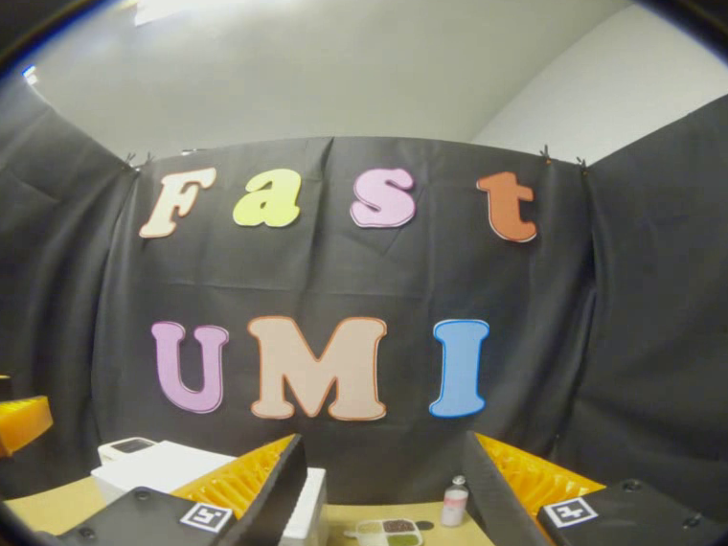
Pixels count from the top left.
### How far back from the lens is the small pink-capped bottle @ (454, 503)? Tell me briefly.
The depth is 52.0 centimetres.

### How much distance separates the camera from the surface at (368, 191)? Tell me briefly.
Roughly 93.8 centimetres.

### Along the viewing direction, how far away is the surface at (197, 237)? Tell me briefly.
Approximately 87.6 centimetres.

